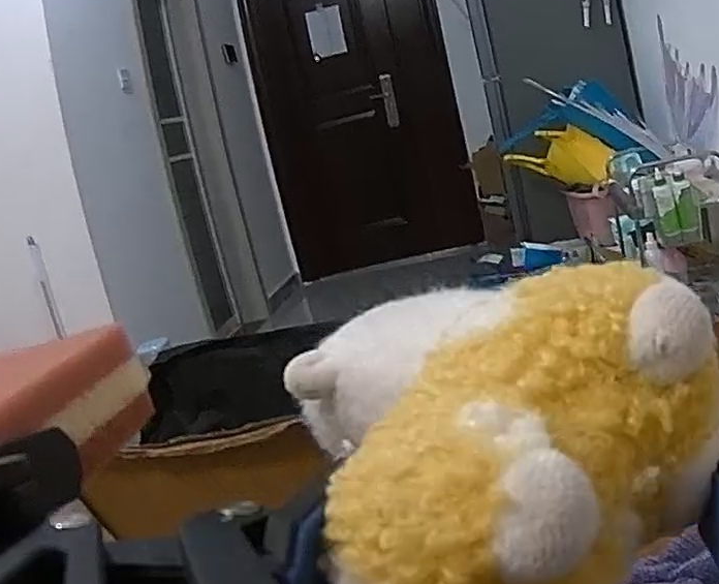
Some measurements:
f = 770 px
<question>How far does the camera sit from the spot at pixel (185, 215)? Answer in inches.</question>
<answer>141.8 inches</answer>
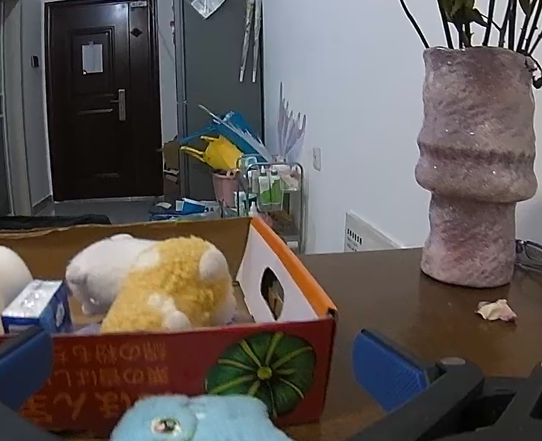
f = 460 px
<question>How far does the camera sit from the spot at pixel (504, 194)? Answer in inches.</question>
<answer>16.4 inches</answer>
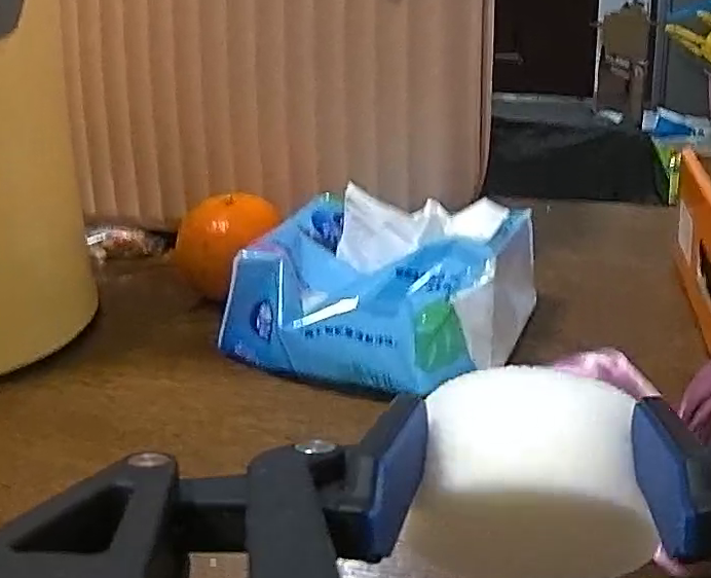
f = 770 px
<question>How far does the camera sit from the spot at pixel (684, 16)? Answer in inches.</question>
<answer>99.8 inches</answer>
